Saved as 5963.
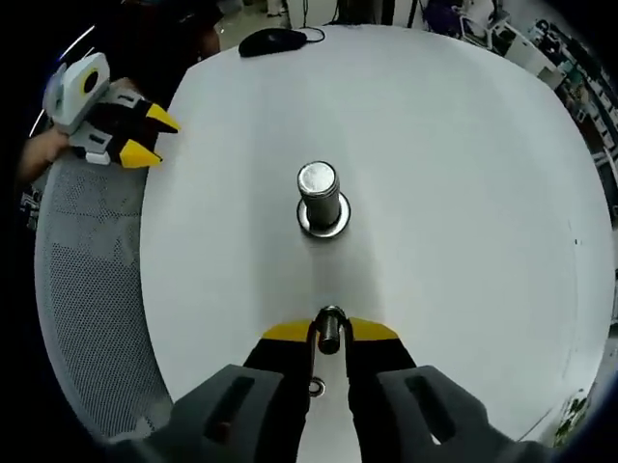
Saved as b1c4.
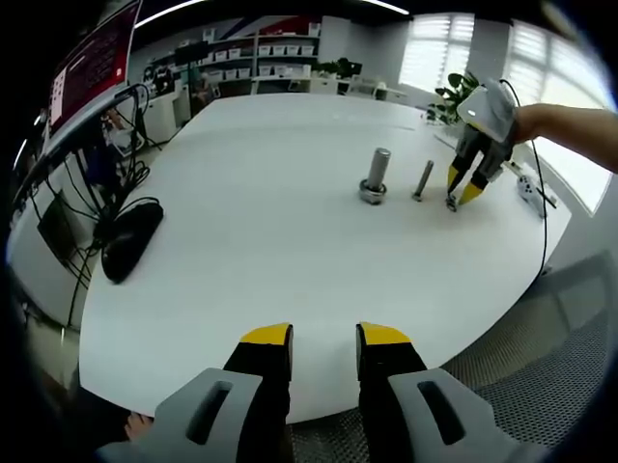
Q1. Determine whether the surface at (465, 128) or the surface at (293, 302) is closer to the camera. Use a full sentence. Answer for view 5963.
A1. Depth-wise, of the surface at (465, 128) and the surface at (293, 302), the nearer is the surface at (293, 302).

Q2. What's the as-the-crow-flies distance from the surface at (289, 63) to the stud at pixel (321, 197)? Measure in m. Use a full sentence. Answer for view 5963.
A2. From the surface at (289, 63) to the stud at pixel (321, 197) it is 0.250 meters.

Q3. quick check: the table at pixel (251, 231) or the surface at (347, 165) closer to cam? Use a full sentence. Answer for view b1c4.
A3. Comparing the table at pixel (251, 231) and the surface at (347, 165), the smaller distance from the camera belongs to the table at pixel (251, 231).

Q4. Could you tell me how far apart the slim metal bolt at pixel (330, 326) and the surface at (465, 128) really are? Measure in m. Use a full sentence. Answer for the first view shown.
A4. The segment joining the slim metal bolt at pixel (330, 326) and the surface at (465, 128) has a length of 0.240 meters.

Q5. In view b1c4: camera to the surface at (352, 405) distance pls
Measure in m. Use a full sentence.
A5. The estimated depth of the surface at (352, 405) from the camera is 0.102 meters.

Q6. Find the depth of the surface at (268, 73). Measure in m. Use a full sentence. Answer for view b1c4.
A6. The z-distance from the camera to the surface at (268, 73) is 3.487 meters.

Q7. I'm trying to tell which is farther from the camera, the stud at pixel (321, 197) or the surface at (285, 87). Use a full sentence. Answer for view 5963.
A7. Between the stud at pixel (321, 197) and the surface at (285, 87), the greater distance from the camera belongs to the surface at (285, 87).

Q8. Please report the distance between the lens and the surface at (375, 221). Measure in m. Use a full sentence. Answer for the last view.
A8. The camera depth at the surface at (375, 221) is 0.230 meters.

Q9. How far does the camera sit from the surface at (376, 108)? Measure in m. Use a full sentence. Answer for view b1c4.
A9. The z-distance from the camera to the surface at (376, 108) is 0.766 meters.

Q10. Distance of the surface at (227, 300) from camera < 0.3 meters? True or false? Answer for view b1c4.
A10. true

